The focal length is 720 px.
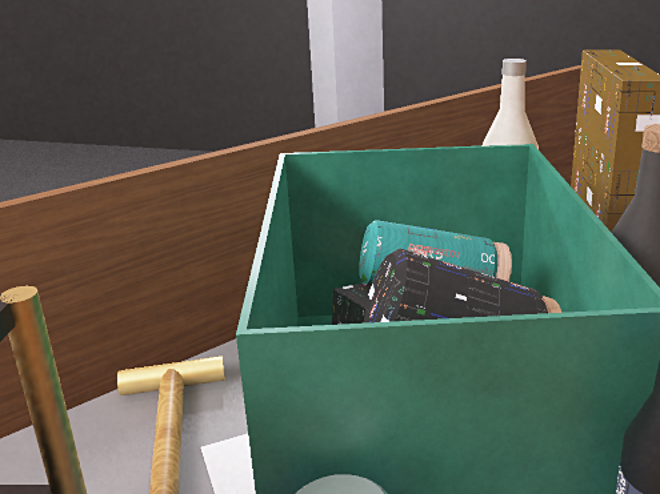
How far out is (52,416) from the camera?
437mm

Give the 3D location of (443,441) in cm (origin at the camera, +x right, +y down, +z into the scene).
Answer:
(8.2, 14.1, 51.6)

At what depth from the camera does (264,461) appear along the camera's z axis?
523 millimetres

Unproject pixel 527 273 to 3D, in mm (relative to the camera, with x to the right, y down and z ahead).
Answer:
(244, 33, 869)

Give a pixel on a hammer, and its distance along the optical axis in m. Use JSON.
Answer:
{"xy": [167, 437], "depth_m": 0.696}

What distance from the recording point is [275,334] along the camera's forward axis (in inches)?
18.87

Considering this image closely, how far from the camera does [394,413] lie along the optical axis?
506 millimetres

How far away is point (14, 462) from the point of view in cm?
71.9

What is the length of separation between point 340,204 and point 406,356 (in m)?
0.40

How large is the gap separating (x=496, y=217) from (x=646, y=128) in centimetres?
29.4

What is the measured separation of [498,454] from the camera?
20.53 inches

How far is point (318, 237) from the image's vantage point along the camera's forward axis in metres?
0.88

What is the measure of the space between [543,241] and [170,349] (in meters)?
0.57

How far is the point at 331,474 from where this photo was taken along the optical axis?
529 millimetres
